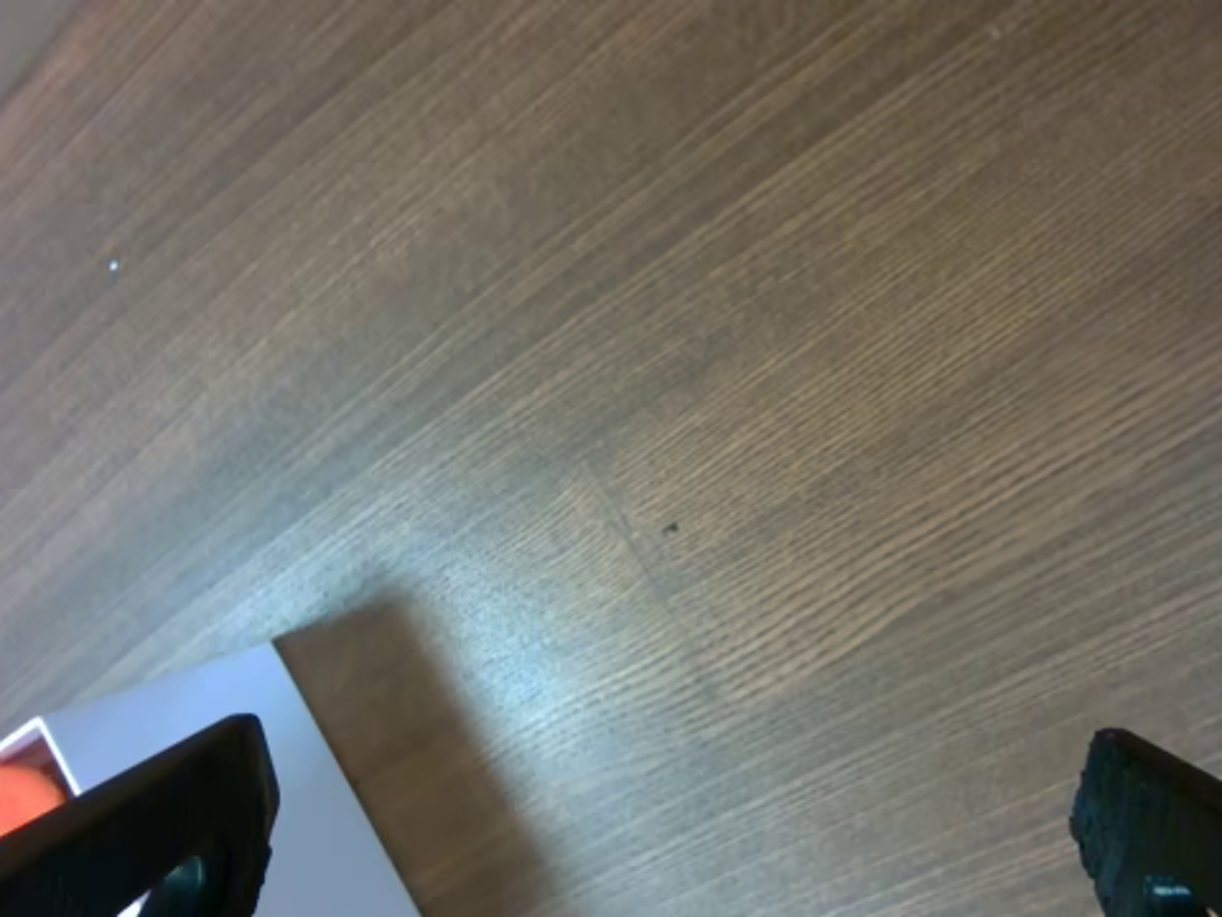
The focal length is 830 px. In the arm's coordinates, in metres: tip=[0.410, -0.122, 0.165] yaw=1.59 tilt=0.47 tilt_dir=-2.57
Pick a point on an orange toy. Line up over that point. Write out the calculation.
Orange toy: at (3, 798)
Going straight down, the gripper lands at: (835, 548)
Error right in the picture ~ -0.260 m
Error up in the picture ~ -0.083 m
Picture right, in the arm's axes = (cos(yaw), sin(yaw)) = (cos(1.59), sin(1.59)) = (-0.019, 1.000)
Picture up, in the arm's axes = (-sin(yaw), cos(yaw)) = (-1.000, -0.019)
Move = error right * picture right + error up * picture up = -0.260 * (-0.019, 1.000) + (-0.083) * (-1.000, -0.019) = (0.088, -0.258) m
Goal = tip + move = (0.410, -0.122) + (0.088, -0.258) = (0.498, -0.380) m
Distance to move = sqrt(0.088**2 + (-0.258)**2) = 0.273 m
Lined up before moving (within 0.02 m)? 0.273 >= 0.02, so no
